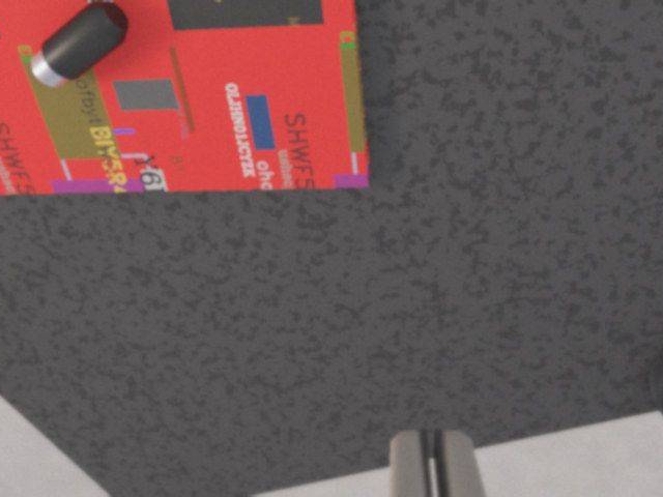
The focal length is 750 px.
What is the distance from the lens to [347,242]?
1.512 feet

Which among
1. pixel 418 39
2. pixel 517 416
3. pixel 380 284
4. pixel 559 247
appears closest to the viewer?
pixel 418 39

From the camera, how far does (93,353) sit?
55.2cm

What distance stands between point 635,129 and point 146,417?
1.358ft

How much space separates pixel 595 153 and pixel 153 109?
23.8 cm

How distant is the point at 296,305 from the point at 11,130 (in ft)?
0.654

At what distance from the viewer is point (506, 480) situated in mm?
1792

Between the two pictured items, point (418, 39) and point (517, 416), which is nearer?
point (418, 39)

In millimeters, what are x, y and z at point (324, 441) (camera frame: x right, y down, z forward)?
(-5, 150, 587)

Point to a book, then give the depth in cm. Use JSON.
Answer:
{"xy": [148, 98], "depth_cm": 39.9}

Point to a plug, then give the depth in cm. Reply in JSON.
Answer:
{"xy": [81, 42], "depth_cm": 35.8}

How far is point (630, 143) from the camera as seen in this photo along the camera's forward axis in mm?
396

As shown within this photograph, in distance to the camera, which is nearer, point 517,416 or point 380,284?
point 380,284

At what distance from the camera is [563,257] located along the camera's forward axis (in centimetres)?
44.8

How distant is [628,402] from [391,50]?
1.012 ft

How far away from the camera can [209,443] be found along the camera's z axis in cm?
60.5

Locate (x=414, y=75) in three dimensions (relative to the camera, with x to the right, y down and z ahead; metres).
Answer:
(0.043, -0.089, 0.386)

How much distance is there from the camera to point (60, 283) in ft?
1.677

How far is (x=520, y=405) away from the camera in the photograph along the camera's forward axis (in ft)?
1.757
